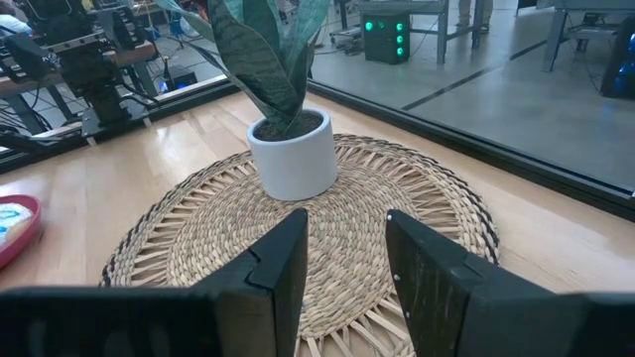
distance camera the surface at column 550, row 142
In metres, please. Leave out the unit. 1.63
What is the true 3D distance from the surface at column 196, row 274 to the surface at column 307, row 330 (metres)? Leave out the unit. 0.13
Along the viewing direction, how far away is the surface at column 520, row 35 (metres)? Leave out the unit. 3.17
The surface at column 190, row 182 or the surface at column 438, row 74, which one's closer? surface at column 190, row 182
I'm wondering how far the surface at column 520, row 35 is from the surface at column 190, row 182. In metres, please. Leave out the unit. 3.80
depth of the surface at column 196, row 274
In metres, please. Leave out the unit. 0.30
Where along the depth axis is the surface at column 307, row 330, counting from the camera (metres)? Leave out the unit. 0.23
